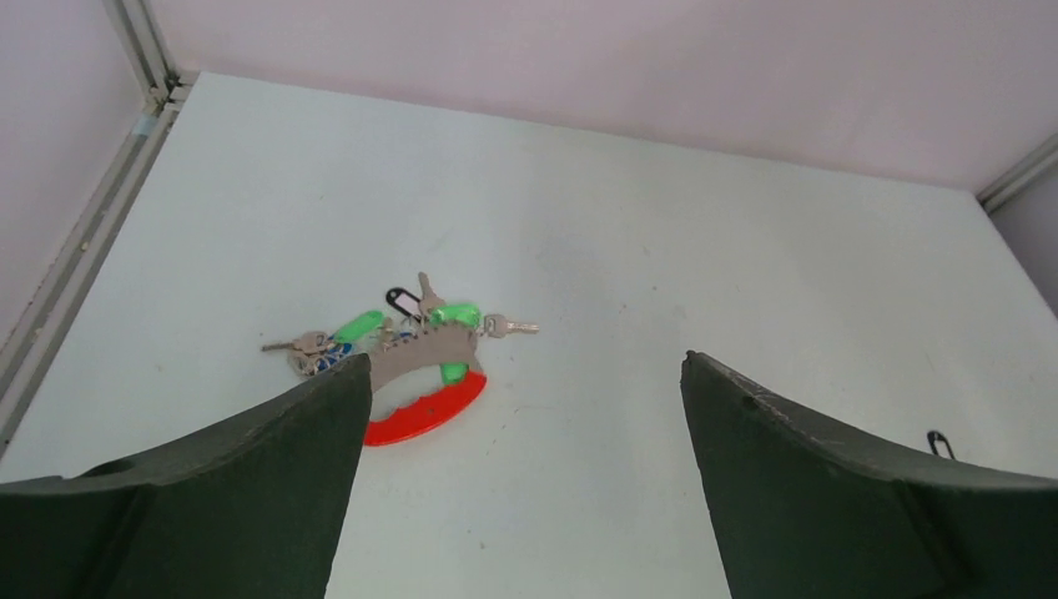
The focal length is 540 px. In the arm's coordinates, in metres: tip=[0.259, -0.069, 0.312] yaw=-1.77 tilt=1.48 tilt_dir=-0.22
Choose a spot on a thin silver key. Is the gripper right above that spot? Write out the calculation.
Thin silver key: at (497, 327)
Where the gripper would land: (445, 557)
Error right in the picture ≈ 0.032 m
Error up in the picture ≈ 0.201 m
Picture right, in the arm's axes = (cos(yaw), sin(yaw)) = (cos(-1.77), sin(-1.77)) = (-0.198, -0.980)
Picture up, in the arm's axes = (-sin(yaw), cos(yaw)) = (0.980, -0.198)
Move = error right · picture right + error up · picture up = 0.032 · (-0.198, -0.980) + 0.201 · (0.980, -0.198) = (0.191, -0.071) m
New position = tip + move = (0.259, -0.069) + (0.191, -0.071) = (0.450, -0.140) m
Length of the move = √(0.191² + (-0.071)²) = 0.204 m
Lined up (within 0.02 m)? 0.204 ≥ 0.02, so no
